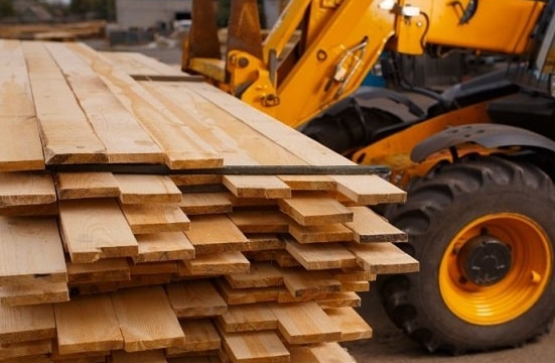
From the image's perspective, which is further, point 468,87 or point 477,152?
point 468,87

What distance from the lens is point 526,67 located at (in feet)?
18.8

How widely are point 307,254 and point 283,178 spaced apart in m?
0.30

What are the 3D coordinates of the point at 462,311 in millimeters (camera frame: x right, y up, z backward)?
(1191, -831, -4851)

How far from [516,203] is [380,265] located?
7.26 ft

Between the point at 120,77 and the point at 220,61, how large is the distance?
1149 millimetres

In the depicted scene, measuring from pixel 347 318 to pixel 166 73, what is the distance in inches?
138

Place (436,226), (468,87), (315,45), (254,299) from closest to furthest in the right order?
(254,299) → (436,226) → (315,45) → (468,87)

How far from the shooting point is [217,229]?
2778 mm

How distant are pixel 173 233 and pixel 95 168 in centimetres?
38

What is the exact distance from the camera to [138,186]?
264 cm

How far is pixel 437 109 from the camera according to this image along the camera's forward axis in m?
6.34

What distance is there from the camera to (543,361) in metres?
4.75

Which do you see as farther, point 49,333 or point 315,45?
point 315,45

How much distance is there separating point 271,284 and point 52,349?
0.82 meters

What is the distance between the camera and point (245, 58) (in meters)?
5.39

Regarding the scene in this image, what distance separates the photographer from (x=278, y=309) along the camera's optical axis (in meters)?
2.95

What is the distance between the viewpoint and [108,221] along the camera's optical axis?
255 cm

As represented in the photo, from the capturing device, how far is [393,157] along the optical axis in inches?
230

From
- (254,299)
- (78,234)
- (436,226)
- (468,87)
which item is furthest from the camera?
(468,87)

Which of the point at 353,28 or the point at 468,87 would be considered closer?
the point at 353,28

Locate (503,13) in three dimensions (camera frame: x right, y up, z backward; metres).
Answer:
(1.72, 1.28, -5.82)

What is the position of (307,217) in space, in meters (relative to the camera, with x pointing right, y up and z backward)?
(0.11, -0.13, -2.69)
